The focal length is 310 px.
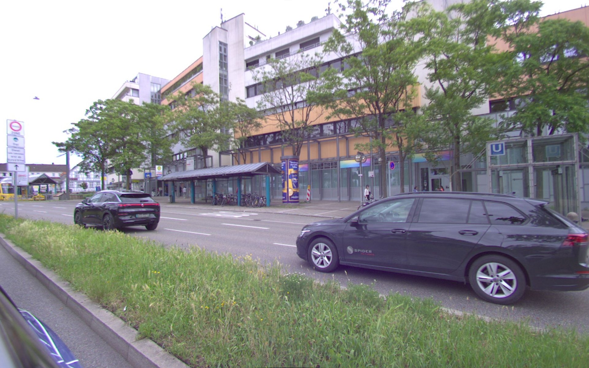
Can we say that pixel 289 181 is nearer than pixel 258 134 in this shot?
Yes

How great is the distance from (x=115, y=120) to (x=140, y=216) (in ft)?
99.4

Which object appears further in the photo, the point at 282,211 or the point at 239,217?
the point at 282,211

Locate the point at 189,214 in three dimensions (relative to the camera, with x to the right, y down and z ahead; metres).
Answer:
(-7.31, 2.23, 22.36)

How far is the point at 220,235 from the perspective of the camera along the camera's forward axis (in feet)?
35.4

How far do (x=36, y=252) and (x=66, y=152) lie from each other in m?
43.3

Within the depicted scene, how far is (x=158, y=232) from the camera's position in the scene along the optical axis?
11.6 metres

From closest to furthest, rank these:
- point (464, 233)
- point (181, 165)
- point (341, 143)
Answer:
point (464, 233)
point (341, 143)
point (181, 165)

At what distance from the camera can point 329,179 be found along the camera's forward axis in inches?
1308

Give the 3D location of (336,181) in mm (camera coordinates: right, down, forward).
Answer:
(4980, -135, 32746)

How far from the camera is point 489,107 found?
2689 centimetres

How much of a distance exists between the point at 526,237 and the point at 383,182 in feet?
70.5

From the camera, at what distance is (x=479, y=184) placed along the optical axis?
24.9m

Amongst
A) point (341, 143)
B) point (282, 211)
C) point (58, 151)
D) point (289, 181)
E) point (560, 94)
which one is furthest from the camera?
point (58, 151)

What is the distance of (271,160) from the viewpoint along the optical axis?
37326 millimetres

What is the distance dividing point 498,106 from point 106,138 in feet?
146

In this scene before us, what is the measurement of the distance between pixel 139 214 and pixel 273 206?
16.9 meters

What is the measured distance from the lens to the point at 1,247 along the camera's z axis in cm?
780

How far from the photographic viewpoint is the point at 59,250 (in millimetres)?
5857

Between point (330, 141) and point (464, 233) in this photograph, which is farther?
point (330, 141)

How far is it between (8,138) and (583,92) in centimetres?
2310

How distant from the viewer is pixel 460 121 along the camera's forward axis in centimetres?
2017

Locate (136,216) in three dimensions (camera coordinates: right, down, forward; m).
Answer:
(-5.10, 1.07, 10.20)
